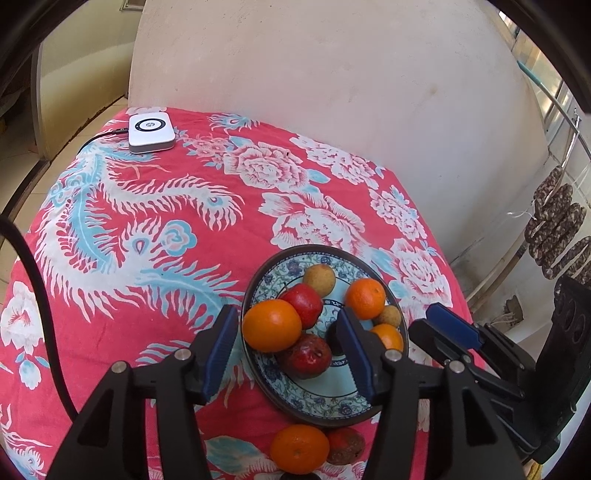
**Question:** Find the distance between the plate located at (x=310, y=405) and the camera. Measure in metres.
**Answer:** The plate located at (x=310, y=405) sits about 0.123 m away.

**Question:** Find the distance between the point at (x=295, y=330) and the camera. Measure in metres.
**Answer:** The point at (x=295, y=330) sits about 0.122 m away.

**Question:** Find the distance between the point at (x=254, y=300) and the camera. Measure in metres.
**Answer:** The point at (x=254, y=300) sits about 0.151 m away.

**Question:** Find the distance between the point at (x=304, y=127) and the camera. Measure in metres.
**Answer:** The point at (x=304, y=127) sits about 0.360 m away.

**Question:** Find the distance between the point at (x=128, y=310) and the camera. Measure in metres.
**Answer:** The point at (x=128, y=310) sits about 0.122 m away.

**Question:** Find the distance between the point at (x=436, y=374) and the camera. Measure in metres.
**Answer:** The point at (x=436, y=374) sits about 0.064 m away.

